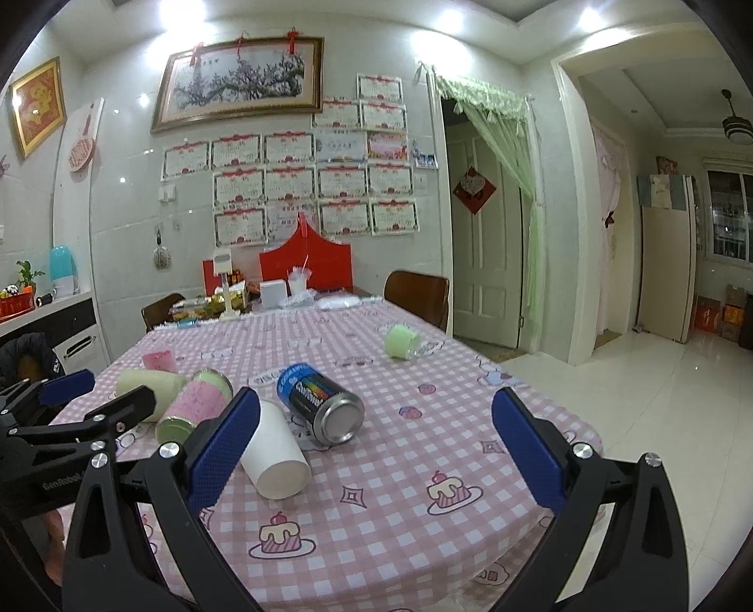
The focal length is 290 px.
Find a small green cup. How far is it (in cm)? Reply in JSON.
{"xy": [401, 342], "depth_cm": 50.0}
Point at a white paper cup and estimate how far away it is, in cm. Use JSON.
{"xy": [273, 460], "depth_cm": 20.4}
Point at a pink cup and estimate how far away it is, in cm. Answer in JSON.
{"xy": [160, 360], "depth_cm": 38.3}
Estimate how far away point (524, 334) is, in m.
2.17
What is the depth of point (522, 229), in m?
2.02
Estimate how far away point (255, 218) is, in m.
1.31
